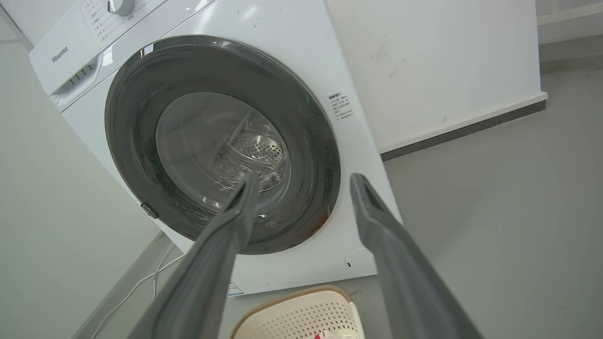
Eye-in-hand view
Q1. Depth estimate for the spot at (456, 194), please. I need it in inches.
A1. 29.6 in

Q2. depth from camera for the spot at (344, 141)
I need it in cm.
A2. 43.4 cm

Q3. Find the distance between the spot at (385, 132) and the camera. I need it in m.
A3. 1.018 m

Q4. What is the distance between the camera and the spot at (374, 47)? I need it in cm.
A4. 86.0 cm

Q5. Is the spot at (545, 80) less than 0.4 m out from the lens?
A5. no

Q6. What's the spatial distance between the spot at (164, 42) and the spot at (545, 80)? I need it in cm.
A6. 152.3 cm

